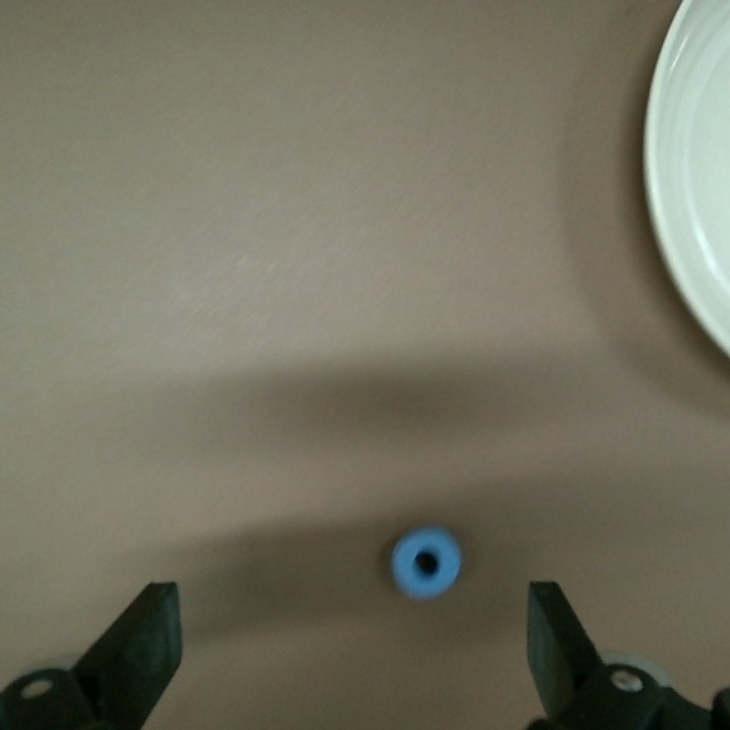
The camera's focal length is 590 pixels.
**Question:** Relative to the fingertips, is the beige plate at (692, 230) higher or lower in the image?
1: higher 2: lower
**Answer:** 1

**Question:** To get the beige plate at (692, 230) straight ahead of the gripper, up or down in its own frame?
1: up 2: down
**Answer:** 1

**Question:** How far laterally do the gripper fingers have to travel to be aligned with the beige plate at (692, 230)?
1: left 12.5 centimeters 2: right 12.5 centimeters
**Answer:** 2

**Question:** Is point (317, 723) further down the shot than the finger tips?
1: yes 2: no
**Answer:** 1

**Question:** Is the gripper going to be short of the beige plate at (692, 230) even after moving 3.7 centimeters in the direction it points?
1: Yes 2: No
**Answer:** 1

